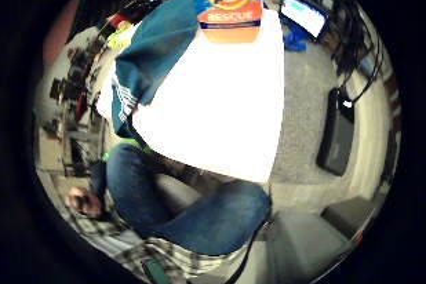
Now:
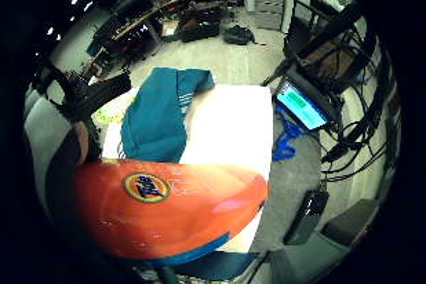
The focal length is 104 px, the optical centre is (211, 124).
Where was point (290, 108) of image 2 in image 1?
[294, 18]
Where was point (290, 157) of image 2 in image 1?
[302, 51]
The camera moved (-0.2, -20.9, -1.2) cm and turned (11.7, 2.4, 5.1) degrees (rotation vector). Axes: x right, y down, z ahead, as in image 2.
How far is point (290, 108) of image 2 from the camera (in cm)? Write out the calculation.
Same point in image 1: (294, 18)
Lens distortion: too large to triangulate
Depth by eye ~ 19.4 cm
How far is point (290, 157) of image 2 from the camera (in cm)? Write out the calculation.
Same point in image 1: (302, 51)
Lens distortion: too large to triangulate
Depth by eye ~ 18.3 cm
